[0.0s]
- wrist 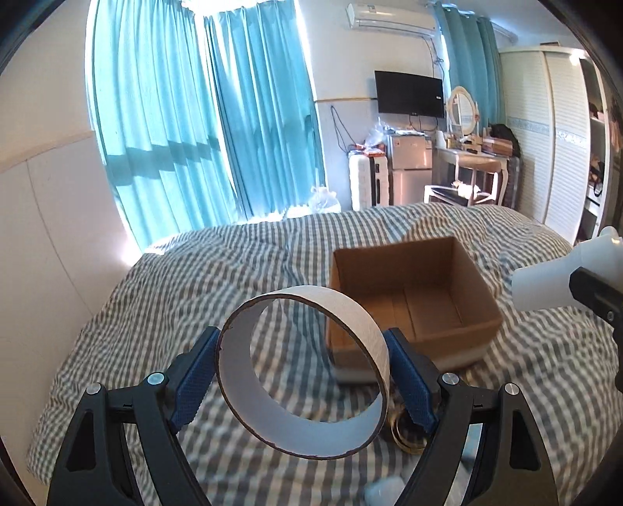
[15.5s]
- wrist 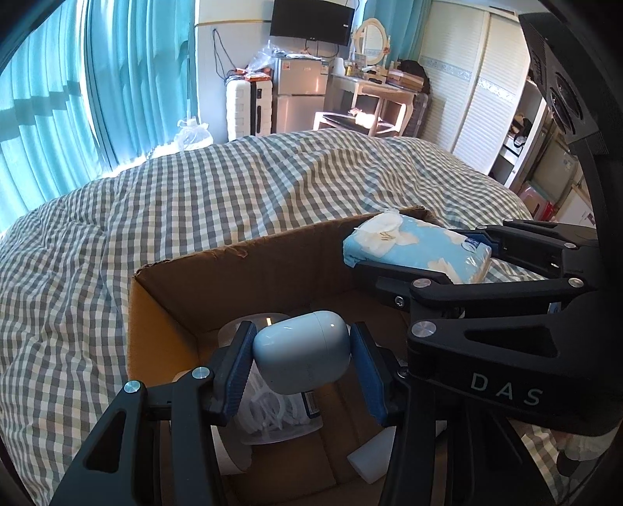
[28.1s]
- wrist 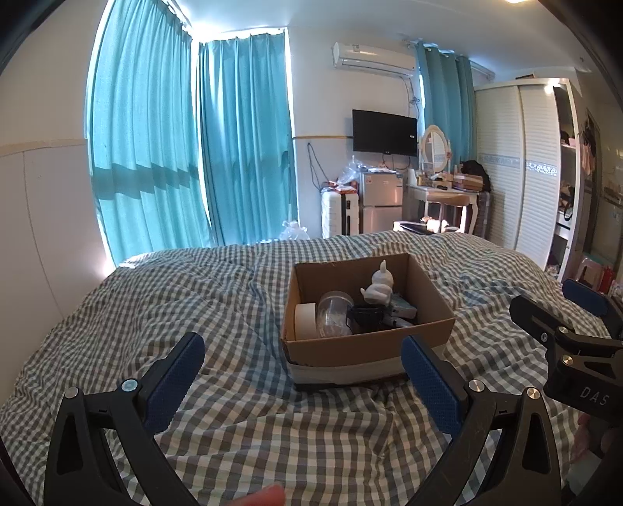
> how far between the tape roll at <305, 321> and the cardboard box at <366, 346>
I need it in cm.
Around 11 centimeters.
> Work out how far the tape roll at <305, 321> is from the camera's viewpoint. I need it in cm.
Around 34 centimeters.
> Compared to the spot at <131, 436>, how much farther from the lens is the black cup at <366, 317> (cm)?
Around 31 centimeters.
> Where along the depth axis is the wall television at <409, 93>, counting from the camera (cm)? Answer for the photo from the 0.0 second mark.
Around 162 centimeters.
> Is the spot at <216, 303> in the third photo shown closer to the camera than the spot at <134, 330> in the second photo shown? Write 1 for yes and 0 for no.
0
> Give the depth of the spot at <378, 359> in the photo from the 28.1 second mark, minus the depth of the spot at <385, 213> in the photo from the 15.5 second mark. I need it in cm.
13 centimeters.
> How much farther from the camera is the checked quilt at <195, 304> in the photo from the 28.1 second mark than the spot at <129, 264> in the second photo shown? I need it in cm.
17 centimeters.
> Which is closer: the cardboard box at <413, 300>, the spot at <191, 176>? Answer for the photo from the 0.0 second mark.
The cardboard box at <413, 300>.
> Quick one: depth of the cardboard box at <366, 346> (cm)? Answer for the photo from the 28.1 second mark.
Around 26 centimeters.
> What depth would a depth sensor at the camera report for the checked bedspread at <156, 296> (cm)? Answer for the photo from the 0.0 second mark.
Around 44 centimeters.
